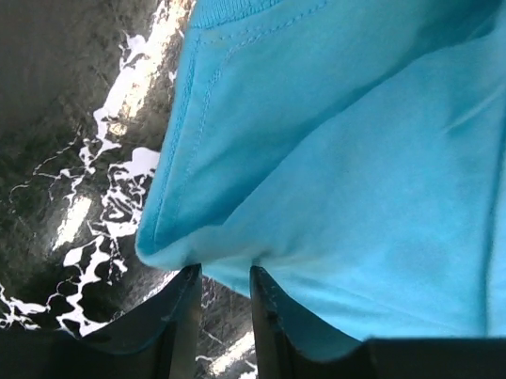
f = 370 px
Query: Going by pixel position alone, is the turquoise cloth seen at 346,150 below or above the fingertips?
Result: Above.
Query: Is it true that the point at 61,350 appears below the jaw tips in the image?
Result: Yes.
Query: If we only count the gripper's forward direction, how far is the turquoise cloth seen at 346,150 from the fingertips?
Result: 1.8 cm.
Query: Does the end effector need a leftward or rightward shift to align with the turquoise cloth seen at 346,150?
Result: Right.
